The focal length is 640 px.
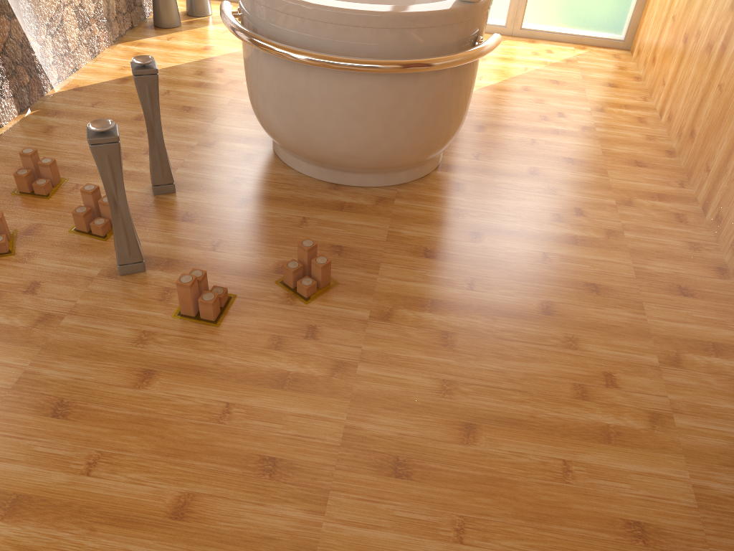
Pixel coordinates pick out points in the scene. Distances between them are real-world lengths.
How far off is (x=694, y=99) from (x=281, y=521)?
241 centimetres

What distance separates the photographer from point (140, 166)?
94.7 inches

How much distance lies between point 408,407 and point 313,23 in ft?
3.77

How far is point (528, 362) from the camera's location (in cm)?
177

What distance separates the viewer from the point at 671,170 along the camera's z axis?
8.75ft

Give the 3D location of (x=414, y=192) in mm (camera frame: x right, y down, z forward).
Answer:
(180, -312, 2399)

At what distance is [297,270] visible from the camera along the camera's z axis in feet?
6.24

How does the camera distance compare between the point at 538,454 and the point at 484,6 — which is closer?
the point at 538,454

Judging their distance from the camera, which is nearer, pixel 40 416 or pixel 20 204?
pixel 40 416

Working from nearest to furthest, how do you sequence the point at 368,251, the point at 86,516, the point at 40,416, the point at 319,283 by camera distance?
the point at 86,516, the point at 40,416, the point at 319,283, the point at 368,251

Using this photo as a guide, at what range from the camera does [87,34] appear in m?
3.01

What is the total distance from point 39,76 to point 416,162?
1670 mm

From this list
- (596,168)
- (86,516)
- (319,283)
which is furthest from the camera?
(596,168)

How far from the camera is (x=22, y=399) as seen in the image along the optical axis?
1.56 meters

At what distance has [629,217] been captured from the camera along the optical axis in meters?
2.37

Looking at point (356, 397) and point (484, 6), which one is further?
point (484, 6)

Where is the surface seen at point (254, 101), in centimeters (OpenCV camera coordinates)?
(-40, -62, 228)

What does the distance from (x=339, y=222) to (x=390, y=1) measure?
5.66ft

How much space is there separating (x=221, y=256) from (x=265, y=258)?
0.46 feet

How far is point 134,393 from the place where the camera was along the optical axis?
62.8 inches

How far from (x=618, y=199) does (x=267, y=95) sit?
1383 millimetres

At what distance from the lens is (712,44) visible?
259 cm

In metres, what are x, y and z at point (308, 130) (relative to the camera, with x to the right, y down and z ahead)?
(-0.20, -0.49, 2.15)
